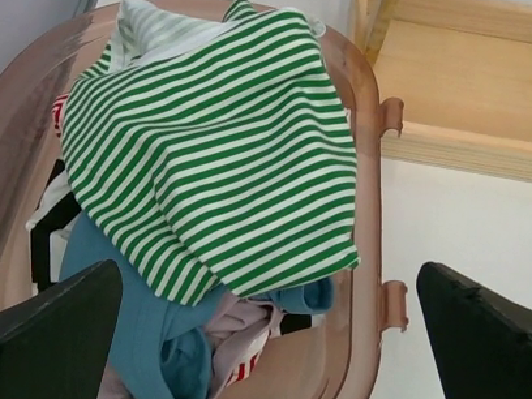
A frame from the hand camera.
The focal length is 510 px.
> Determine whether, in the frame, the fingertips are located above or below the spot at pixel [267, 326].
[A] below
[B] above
B
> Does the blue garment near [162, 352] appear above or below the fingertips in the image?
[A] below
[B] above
A
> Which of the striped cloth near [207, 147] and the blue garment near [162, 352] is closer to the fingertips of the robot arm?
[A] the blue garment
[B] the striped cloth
B
